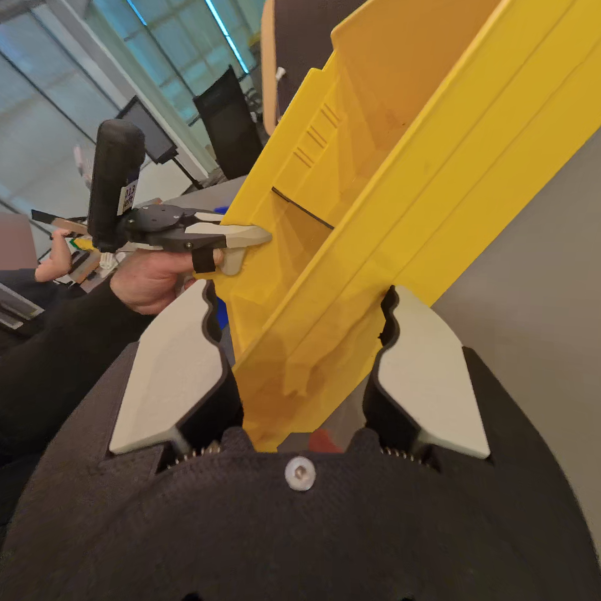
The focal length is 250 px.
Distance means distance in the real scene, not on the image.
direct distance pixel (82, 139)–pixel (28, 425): 550.6 centimeters
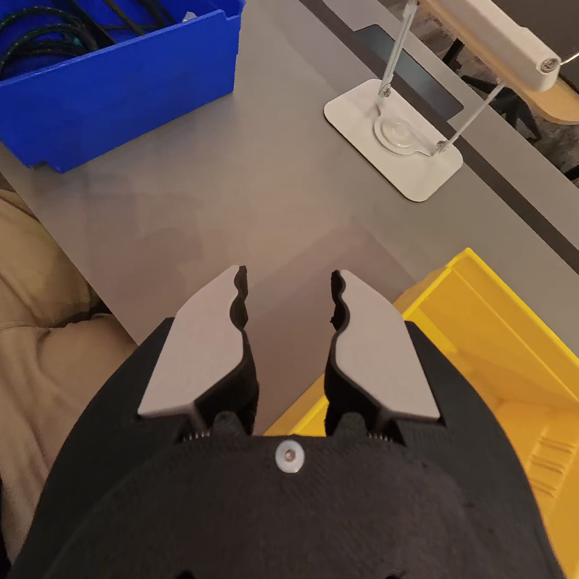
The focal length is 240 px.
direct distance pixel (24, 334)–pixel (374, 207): 45.3 centimeters
